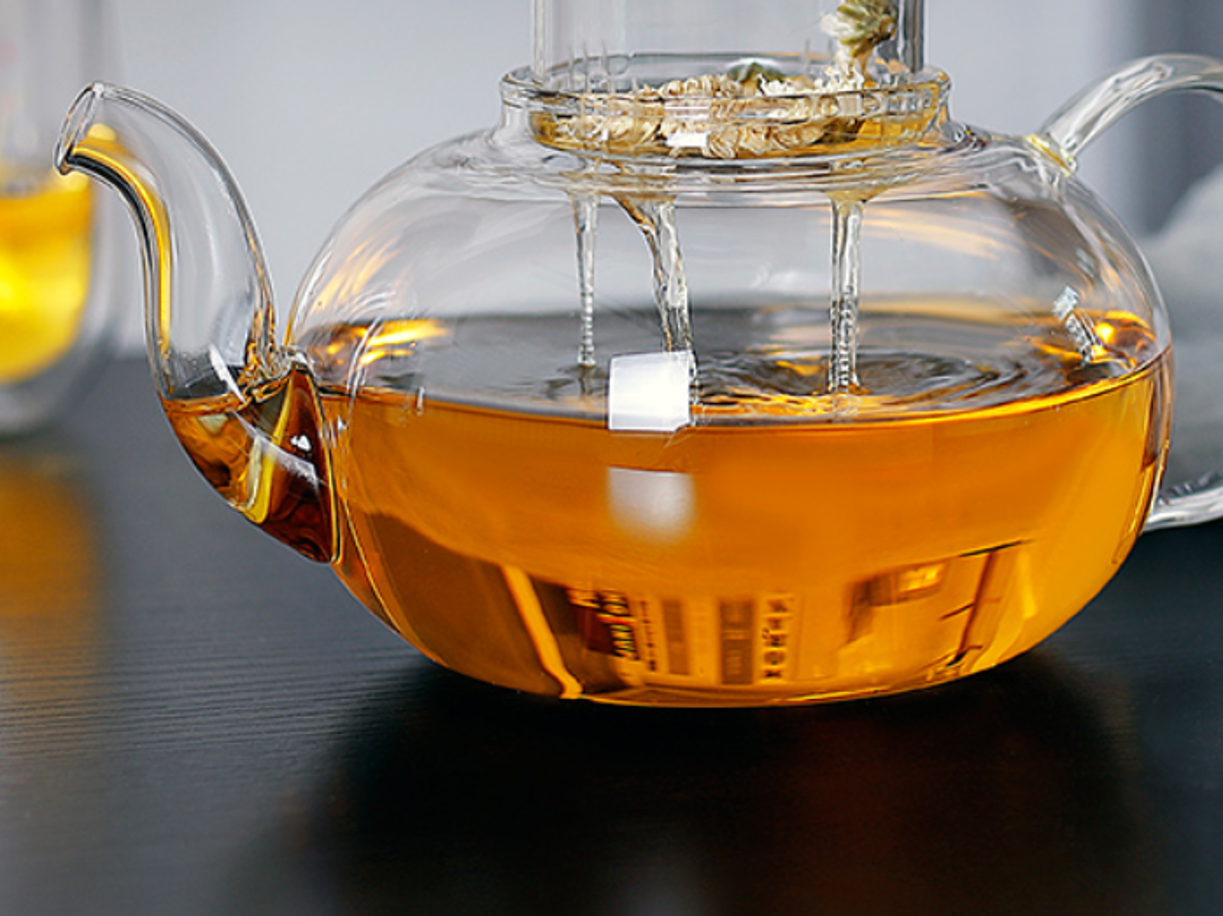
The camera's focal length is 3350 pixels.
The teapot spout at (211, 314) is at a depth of 54.0 centimeters.
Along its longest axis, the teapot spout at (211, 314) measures 8.3 centimeters.
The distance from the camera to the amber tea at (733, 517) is 49.2 centimeters.
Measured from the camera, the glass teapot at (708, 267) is 51.6 centimeters away.
